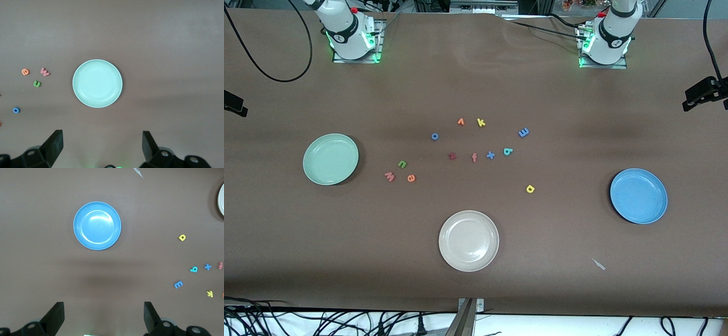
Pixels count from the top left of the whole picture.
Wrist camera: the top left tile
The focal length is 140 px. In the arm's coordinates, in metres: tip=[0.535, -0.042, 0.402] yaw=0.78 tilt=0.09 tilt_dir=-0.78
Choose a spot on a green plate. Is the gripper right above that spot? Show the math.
Green plate: at (97, 83)
Spot straight below the gripper: (109, 79)
Offset right in the image: about -0.047 m
Offset up in the image: about -0.017 m
Image right, in the arm's axes = (cos(yaw), sin(yaw)) = (cos(0.78), sin(0.78)) = (0.711, 0.703)
Image up, in the arm's axes = (-sin(yaw), cos(yaw)) = (-0.703, 0.711)
Move = offset right * image right + offset up * image up = -0.047 * (0.711, 0.703) + (-0.017) * (-0.703, 0.711) = (-0.021, -0.045) m
Target = tip + move = (0.535, -0.042) + (-0.021, -0.045) = (0.514, -0.087) m
Length of the move = sqrt((-0.021)^2 + (-0.045)^2) = 0.050 m
Lined up (within 0.02 m)? 0.050 >= 0.02, so no
